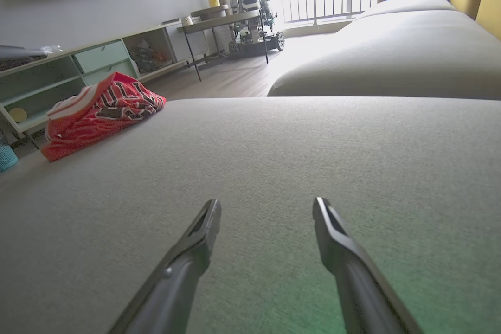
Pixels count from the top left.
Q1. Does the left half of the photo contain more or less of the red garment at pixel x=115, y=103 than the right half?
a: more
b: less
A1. a: more

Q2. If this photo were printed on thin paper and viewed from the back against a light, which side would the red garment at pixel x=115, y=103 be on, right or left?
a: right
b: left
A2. a: right

